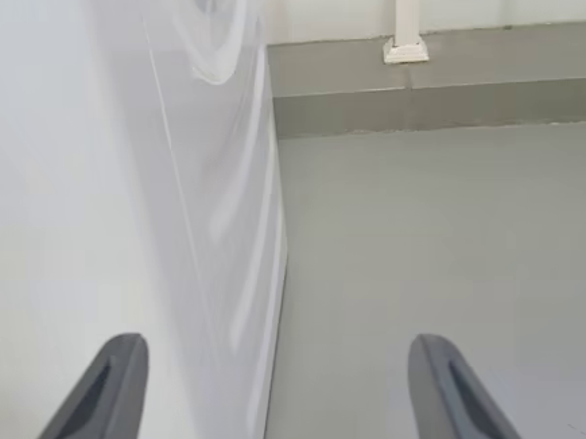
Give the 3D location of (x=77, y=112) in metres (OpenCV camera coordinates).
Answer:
(-0.082, -0.041, 0.250)

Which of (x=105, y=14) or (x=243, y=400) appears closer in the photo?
(x=105, y=14)

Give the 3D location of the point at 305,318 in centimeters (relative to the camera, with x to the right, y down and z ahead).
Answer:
(1.3, 10.4, 68.9)

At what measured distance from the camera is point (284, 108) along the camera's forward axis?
986mm

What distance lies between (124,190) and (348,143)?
0.732m

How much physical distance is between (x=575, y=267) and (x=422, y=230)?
0.170m

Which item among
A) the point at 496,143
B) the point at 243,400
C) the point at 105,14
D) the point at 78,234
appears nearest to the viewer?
the point at 105,14

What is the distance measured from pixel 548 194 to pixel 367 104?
0.290 m

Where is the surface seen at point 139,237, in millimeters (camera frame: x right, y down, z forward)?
(-66, 8, 281)

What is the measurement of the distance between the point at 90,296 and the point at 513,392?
420 mm

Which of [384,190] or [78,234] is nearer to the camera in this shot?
[78,234]

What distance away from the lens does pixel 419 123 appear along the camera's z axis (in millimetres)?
989

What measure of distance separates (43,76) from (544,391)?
50.8cm

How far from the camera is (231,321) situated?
1.417 feet

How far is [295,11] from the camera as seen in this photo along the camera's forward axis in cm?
107.4

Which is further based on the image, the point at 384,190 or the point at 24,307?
the point at 384,190

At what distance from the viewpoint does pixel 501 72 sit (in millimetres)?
985

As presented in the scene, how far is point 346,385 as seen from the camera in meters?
0.609

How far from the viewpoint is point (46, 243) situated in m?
0.286

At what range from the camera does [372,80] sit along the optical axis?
99.1 centimetres

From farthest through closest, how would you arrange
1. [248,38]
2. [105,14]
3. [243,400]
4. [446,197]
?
[446,197] > [248,38] > [243,400] > [105,14]

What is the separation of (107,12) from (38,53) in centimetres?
2.9

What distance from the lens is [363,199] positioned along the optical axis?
857 millimetres
